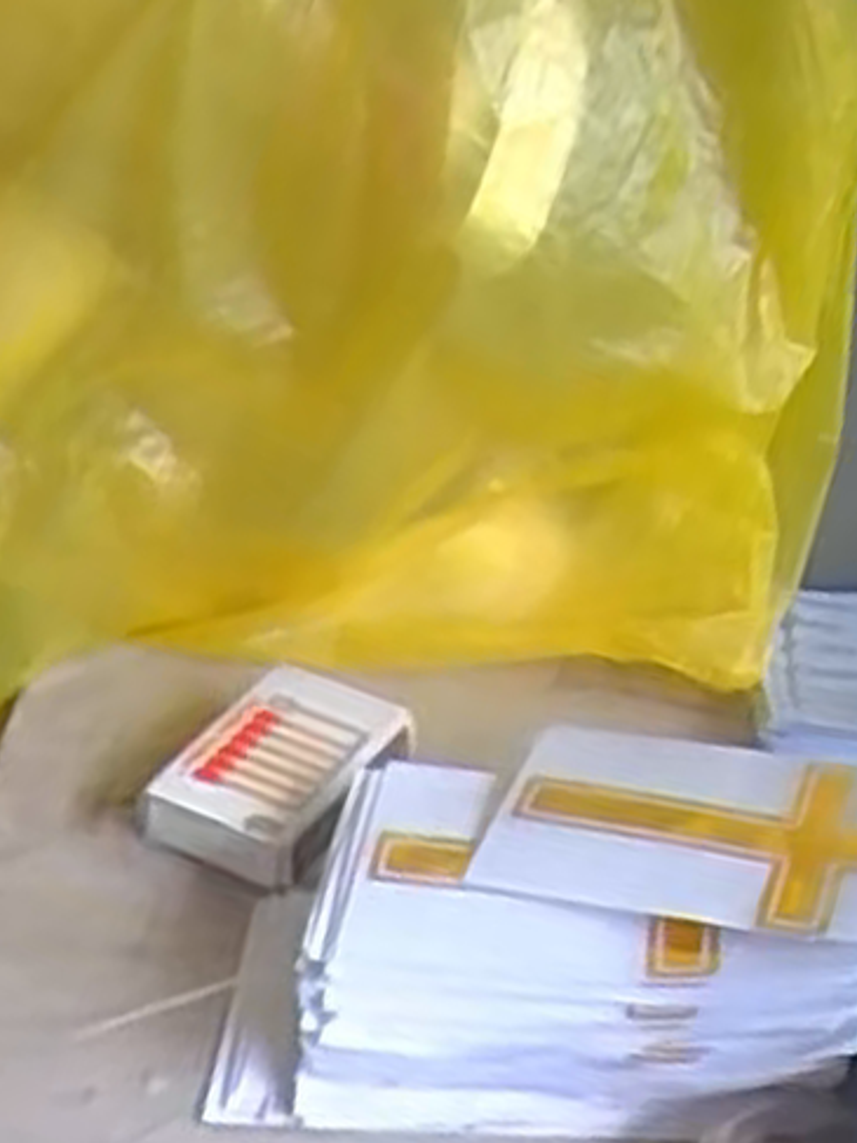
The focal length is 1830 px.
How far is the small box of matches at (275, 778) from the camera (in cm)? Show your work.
Opposite edges: (348, 684), (200, 862)
True size: about 5.2 cm
Size in pixels = sqrt((348 - 200)^2 + (862 - 684)^2) = 231 px
Depth = focal length * true size / size in pixels = 1830 * 5.2 / 231 = 41.2 cm
